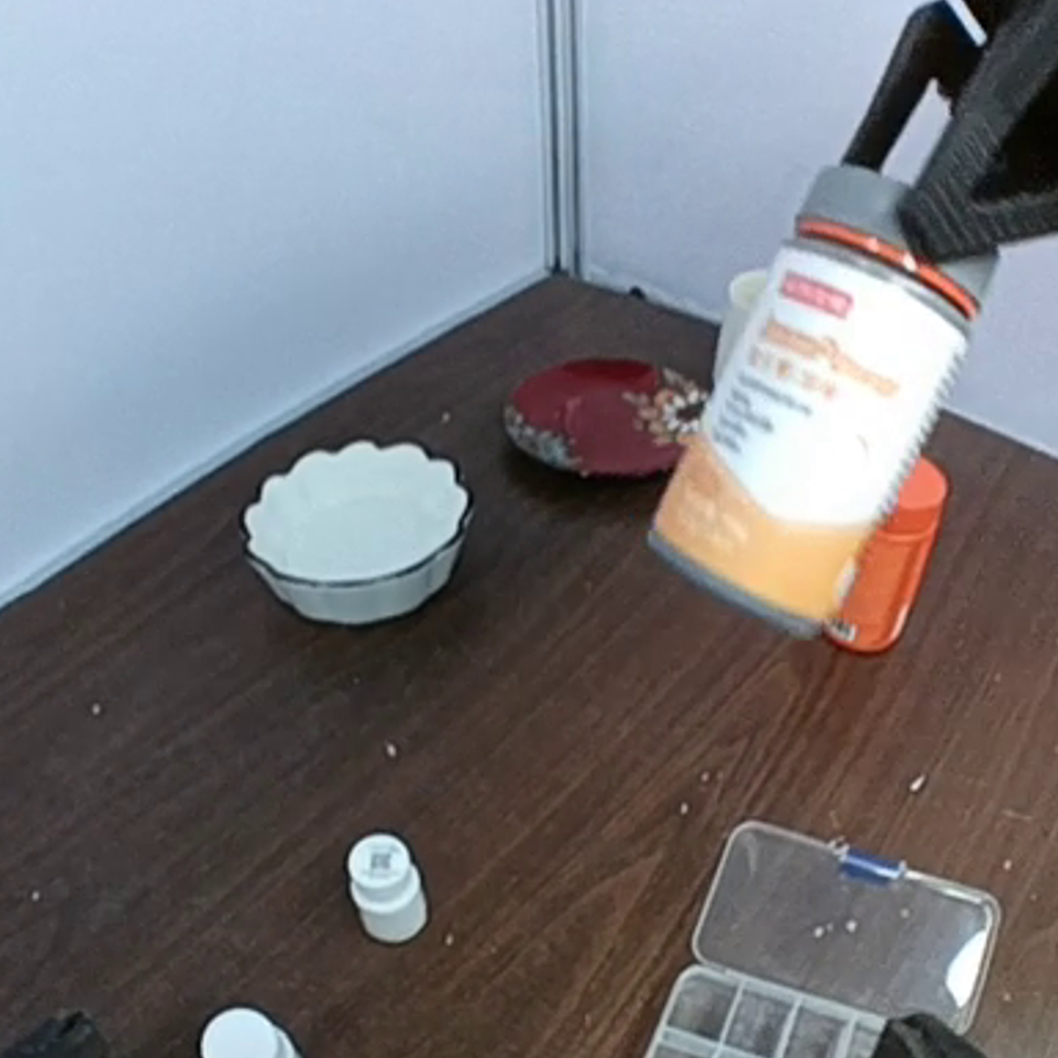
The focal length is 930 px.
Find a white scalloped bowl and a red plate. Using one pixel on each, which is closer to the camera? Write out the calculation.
White scalloped bowl: pixel (358, 531), depth: about 58.3 cm
Red plate: pixel (589, 416), depth: about 67.5 cm
Comparison: 58.3 < 67.5
Closer to the camera: white scalloped bowl
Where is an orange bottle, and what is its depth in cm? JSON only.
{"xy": [872, 616], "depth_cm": 48.0}
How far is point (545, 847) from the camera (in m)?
0.426
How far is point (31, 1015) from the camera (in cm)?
36.7
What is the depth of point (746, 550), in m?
0.206
